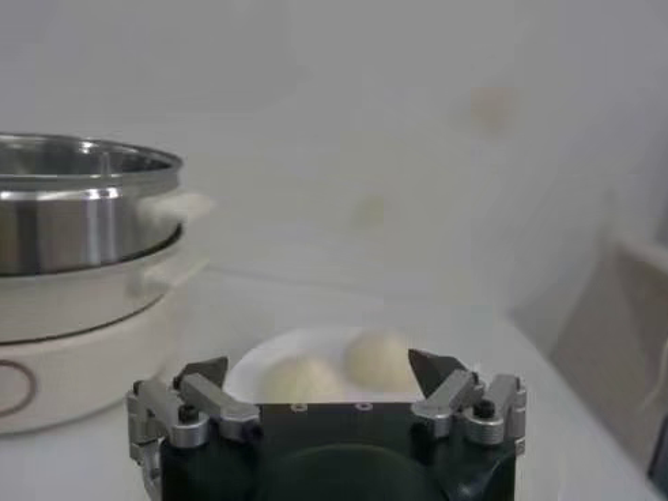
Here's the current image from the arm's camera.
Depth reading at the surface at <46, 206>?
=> The depth is 0.276 meters.
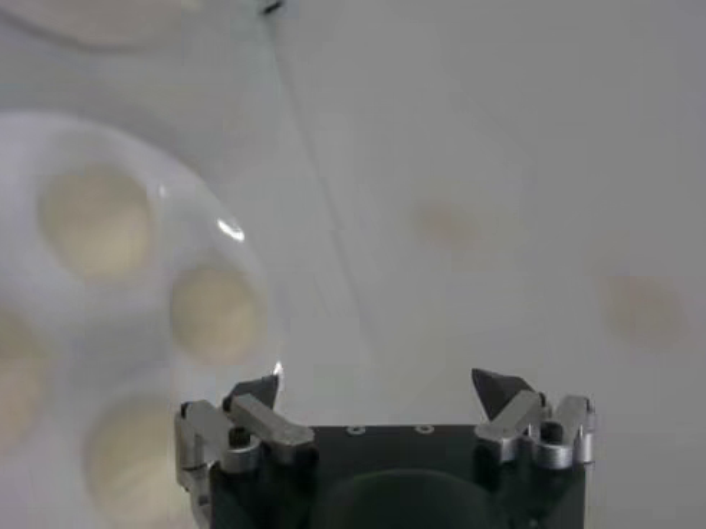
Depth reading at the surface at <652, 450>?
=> The depth is 0.477 meters.
